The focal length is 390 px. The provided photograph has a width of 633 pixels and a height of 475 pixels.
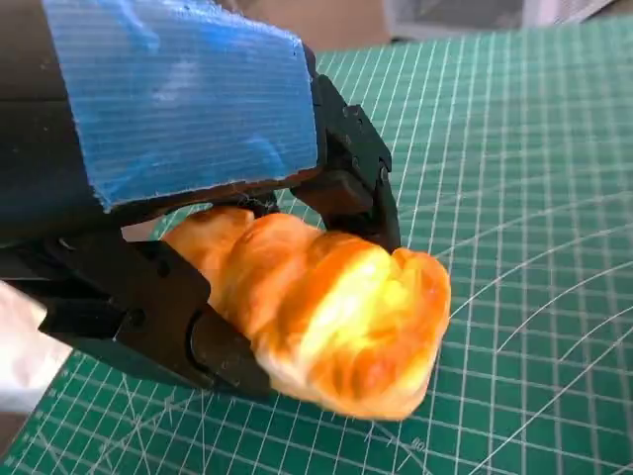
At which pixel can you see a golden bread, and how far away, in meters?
(336, 317), 0.108 meters

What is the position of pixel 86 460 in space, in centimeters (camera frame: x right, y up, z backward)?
(-9.5, -9.1, -15.9)

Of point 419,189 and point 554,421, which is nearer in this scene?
point 554,421

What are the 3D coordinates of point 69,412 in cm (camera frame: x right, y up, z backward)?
(-11.2, -7.9, -17.6)

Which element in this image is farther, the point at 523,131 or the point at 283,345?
the point at 523,131

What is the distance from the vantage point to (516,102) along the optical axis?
21.7 centimetres

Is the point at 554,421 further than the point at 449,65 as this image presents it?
No

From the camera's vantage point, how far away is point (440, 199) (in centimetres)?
19.1

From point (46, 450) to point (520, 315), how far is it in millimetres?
205

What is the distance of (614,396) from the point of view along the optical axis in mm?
122

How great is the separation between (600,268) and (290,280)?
4.80 inches

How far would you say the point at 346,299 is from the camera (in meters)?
0.111

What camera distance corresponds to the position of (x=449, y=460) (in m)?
0.124

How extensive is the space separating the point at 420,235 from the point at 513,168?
2.31 inches

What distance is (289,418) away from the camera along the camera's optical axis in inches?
5.77

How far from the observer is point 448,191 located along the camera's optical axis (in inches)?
7.57

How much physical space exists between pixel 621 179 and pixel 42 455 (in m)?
0.280

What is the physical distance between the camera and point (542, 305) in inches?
5.74
